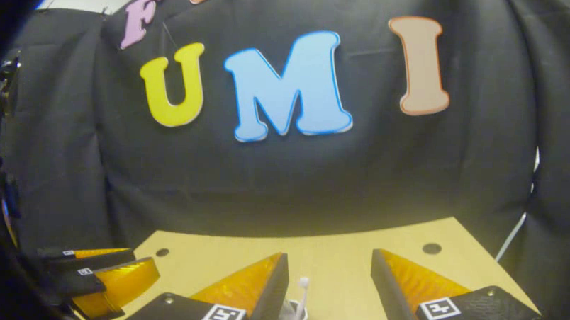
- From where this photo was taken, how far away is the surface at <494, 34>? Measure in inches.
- Its depth is about 13.3in.
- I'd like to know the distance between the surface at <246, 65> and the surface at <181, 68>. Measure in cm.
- 27.6cm
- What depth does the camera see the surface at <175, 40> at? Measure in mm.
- Somewhere near 662mm.
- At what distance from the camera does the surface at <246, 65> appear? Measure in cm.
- Maybe 60.4cm.
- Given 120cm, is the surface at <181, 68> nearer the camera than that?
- yes
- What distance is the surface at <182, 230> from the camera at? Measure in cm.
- Around 87.7cm.
